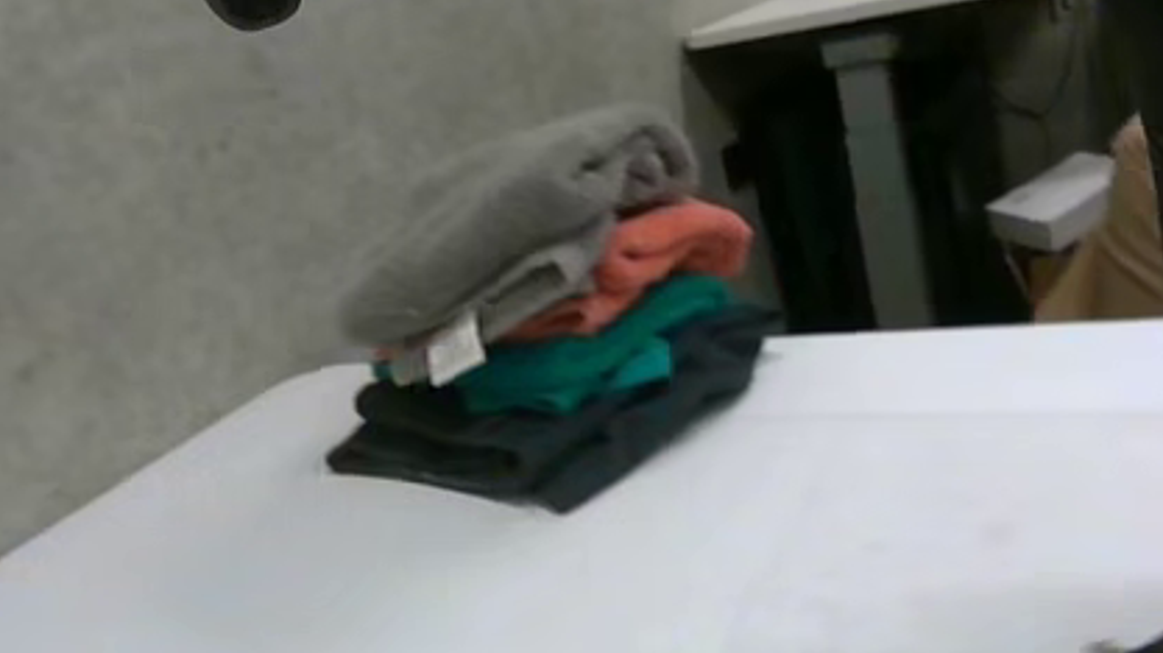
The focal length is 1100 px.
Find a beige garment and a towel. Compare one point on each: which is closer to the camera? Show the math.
Beige garment: pixel (1114, 280), depth ≈ 138.0 cm
Towel: pixel (500, 238), depth ≈ 59.1 cm
Compare the depths: 59.1 < 138.0
Closer: towel
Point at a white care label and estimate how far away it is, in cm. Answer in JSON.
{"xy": [458, 350], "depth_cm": 62.0}
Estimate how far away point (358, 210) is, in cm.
107.7
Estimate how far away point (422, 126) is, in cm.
117.7
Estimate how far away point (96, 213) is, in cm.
81.7
